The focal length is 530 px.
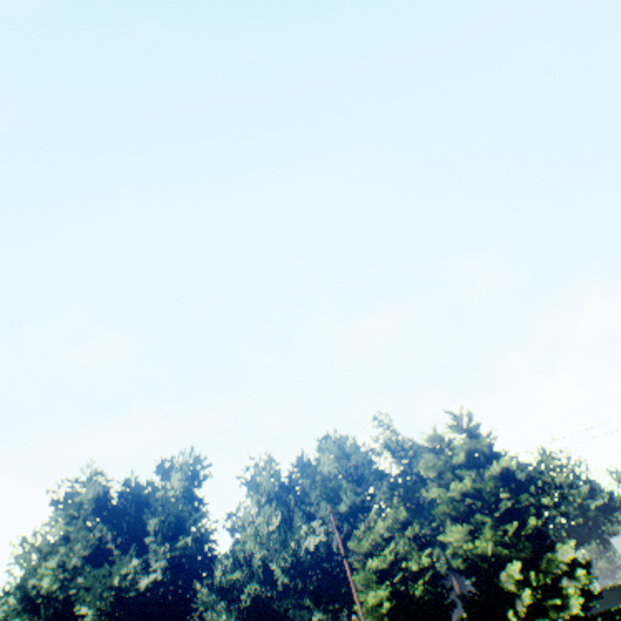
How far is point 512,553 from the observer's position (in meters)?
59.7

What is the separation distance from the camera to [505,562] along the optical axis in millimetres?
60521

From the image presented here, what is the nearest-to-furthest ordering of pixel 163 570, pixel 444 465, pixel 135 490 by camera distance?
pixel 163 570 → pixel 135 490 → pixel 444 465

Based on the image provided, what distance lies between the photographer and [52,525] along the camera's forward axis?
158 feet

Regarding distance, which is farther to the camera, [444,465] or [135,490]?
[444,465]

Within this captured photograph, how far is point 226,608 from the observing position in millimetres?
62487

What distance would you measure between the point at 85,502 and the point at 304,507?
29.4 meters

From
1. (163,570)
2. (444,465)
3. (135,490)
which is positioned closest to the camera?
(163,570)

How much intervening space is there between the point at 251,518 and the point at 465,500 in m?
27.0

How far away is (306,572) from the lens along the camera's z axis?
5847 centimetres

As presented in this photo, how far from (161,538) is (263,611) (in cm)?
2280

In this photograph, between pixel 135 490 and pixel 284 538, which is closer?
pixel 135 490

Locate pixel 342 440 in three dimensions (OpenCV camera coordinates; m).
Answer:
(3.19, 15.09, 65.38)

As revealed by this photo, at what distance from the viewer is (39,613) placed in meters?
40.7

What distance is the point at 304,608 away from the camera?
203 ft

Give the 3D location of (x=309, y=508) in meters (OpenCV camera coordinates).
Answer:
(-0.78, 23.50, 66.59)

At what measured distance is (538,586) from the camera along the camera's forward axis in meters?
58.9

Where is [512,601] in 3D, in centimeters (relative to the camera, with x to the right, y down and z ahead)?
(1948, 2874, 5852)

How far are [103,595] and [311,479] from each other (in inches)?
1249

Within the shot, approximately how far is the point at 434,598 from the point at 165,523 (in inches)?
1090

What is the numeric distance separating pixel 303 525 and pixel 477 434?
23203 mm

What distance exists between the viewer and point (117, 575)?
40207 mm
